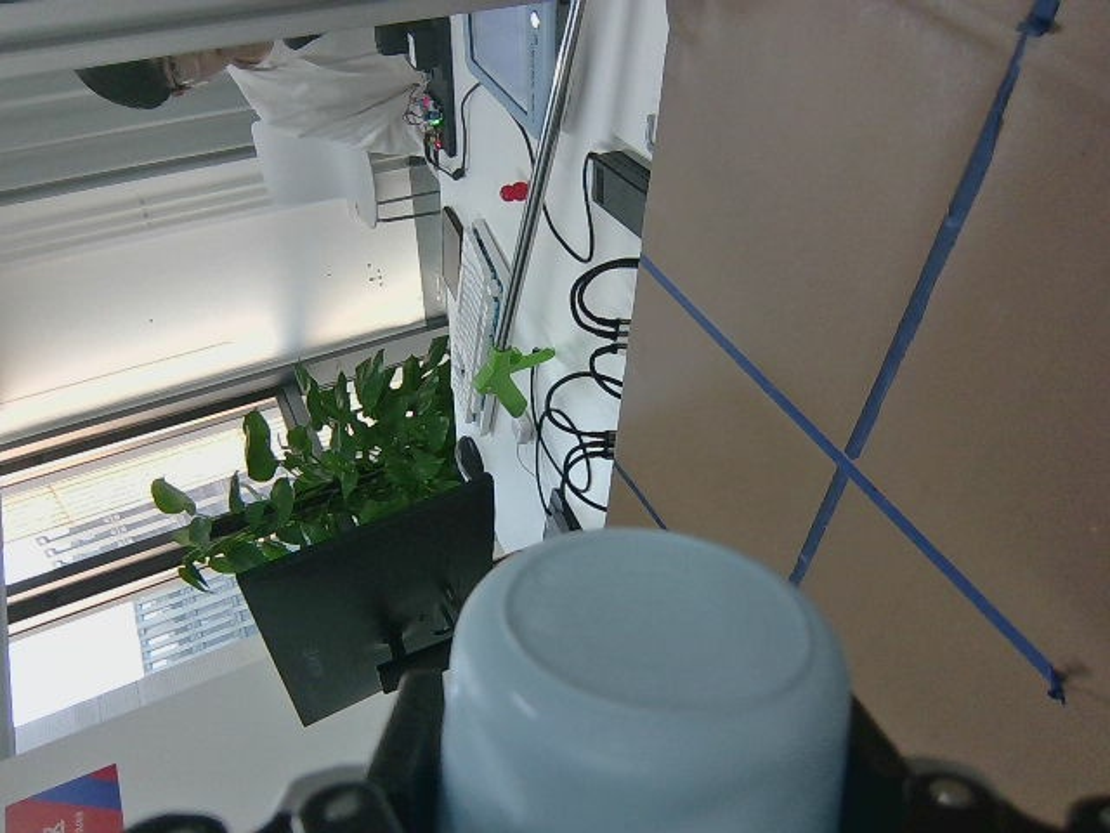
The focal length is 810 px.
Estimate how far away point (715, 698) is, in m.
0.105
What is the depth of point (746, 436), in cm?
57.4
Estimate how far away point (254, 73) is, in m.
1.366
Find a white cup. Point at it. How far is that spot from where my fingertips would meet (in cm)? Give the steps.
Where the fingertips would meet: at (617, 707), depth ≈ 16.0 cm
White cup: at (646, 684), depth ≈ 10.7 cm
Forward = object depth − fingertip depth = 10.7 − 16.0 = -5.3 cm
Right of the fingertips ≈ 0.0 cm
Down from the fingertips ≈ -2.2 cm
Total distance = √(forward² + right² + down²) = √((-5.3)² + 0.0² + (-2.2)²) = 5.7 cm
